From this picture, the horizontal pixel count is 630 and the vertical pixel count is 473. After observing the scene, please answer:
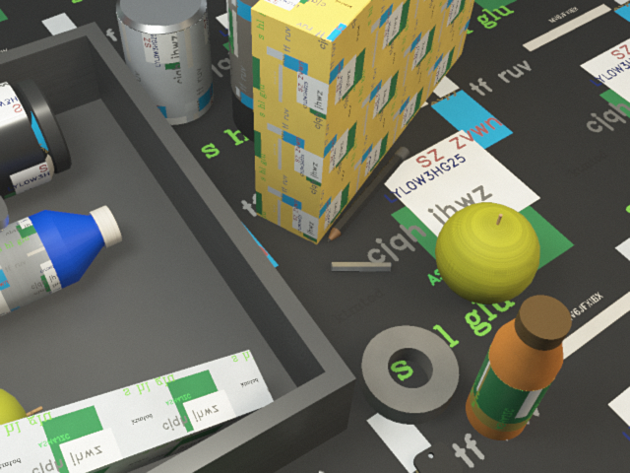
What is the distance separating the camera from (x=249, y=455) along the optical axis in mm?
477

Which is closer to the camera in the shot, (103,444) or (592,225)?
(103,444)

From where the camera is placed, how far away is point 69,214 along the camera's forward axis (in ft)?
1.918

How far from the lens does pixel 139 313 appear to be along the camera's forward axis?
0.591 metres

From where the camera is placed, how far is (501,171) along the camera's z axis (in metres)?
0.699

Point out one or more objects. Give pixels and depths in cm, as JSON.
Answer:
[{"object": "box", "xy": [340, 95], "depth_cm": 53.2}, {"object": "bottle", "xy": [519, 369], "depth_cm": 47.3}]

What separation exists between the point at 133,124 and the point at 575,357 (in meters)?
0.397

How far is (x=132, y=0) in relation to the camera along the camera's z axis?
0.647 metres

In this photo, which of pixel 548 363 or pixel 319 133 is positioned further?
pixel 319 133

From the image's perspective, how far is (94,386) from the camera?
55.3 centimetres

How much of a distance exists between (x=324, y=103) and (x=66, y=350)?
256 millimetres

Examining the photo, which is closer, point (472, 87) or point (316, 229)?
point (316, 229)

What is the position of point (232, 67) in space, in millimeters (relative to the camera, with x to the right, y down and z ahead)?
(-69, -142, 665)

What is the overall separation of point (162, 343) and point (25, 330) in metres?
0.102

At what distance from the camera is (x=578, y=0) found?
0.857 m

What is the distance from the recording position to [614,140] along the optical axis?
0.729 m

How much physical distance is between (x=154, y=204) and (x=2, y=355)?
0.169m

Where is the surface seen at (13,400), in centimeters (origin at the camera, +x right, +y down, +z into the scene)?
(-18.9, 10.2, 49.3)
